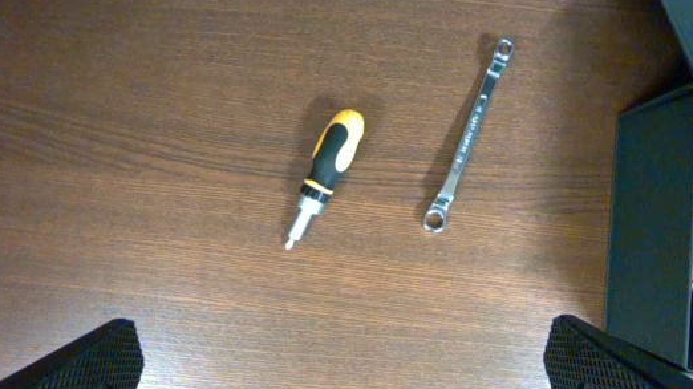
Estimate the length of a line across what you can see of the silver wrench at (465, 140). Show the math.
Physical size ~ 16.8 cm
Edge pixels: (430, 231), (506, 38)
Size in pixels = sqrt((506 - 430)**2 + (231 - 38)**2) = 207 px
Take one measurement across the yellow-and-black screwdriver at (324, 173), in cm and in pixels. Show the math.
Physical size ~ 10.9 cm
Edge pixels: (298, 239), (351, 110)
Size in pixels = sqrt((351 - 298)**2 + (239 - 110)**2) = 139 px
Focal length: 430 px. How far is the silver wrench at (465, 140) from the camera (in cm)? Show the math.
Distance = focal length * physical size / size in pixels = 430 * 16.8 / 207 = 34.9 cm
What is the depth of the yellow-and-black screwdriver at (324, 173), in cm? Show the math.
Distance = focal length * physical size / size in pixels = 430 * 10.9 / 139 = 33.7 cm
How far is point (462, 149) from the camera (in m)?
0.342
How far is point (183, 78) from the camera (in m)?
0.364
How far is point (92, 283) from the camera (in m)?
0.353
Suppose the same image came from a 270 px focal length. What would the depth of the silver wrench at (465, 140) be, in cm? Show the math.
Distance = focal length * physical size / size in pixels = 270 * 16.8 / 207 = 21.9 cm
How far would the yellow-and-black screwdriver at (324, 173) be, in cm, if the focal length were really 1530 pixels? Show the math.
Distance = focal length * physical size / size in pixels = 1530 * 10.9 / 139 = 120.0 cm
